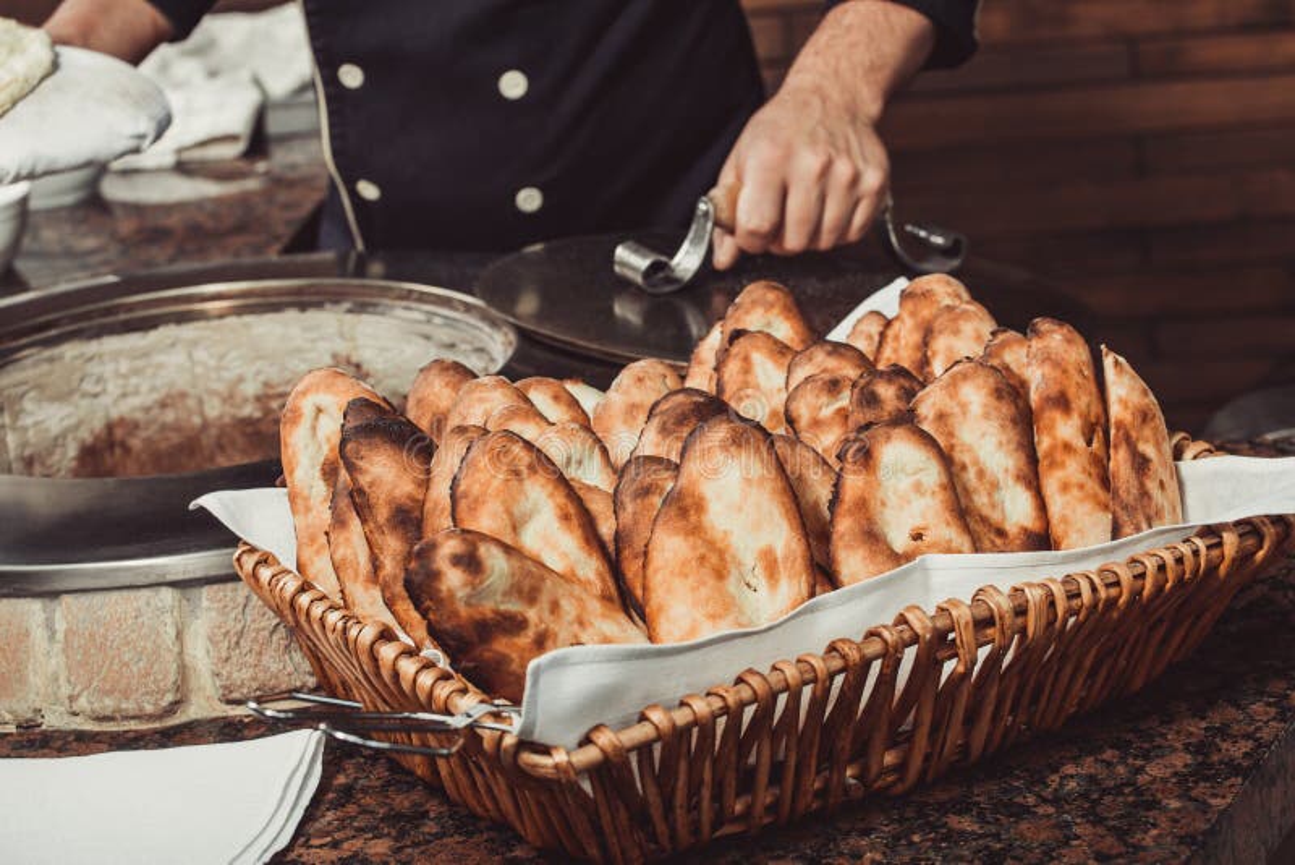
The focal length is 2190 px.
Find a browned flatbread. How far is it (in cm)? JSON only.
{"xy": [505, 608], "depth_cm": 113.5}
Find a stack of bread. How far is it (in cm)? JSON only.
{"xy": [716, 477], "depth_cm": 117.8}
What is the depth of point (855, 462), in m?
1.216
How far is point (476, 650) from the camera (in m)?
1.143
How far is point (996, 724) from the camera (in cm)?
127.0
